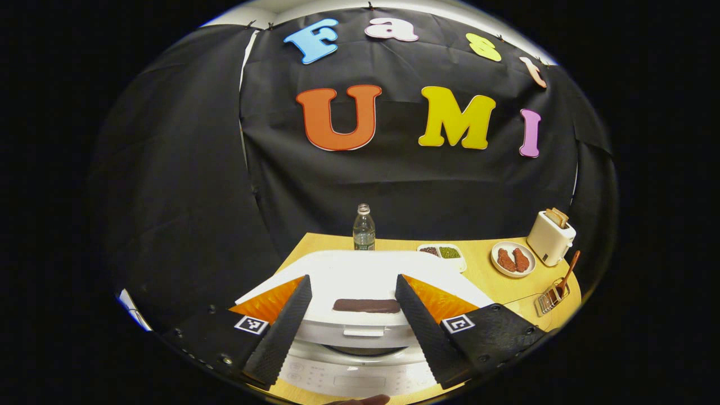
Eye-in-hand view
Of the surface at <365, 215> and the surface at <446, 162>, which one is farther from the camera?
the surface at <446, 162>
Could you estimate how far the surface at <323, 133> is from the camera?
62.1 centimetres
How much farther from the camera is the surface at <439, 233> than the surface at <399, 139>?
17.0 centimetres
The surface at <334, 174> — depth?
69.2 centimetres
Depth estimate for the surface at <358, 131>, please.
61.2 centimetres
